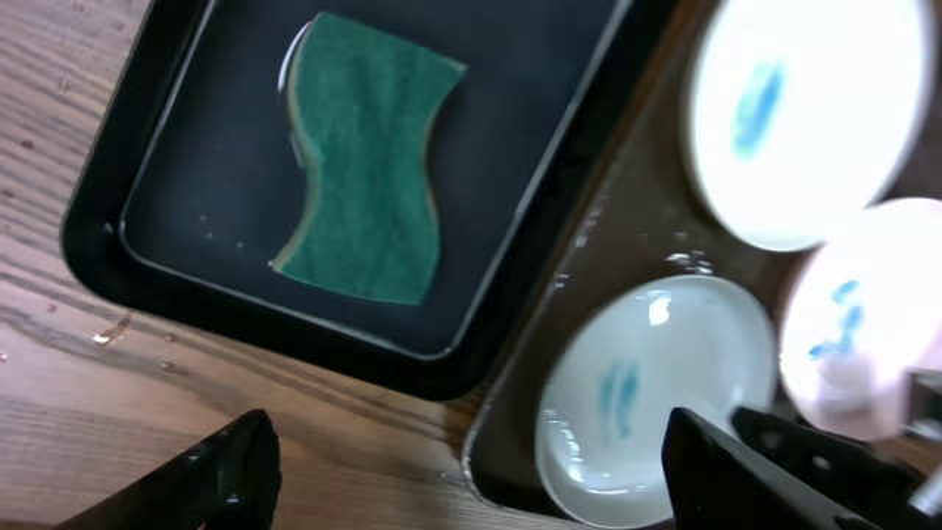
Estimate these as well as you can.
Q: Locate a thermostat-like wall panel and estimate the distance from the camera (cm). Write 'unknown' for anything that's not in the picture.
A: unknown
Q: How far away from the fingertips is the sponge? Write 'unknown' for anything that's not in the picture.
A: 15.6cm
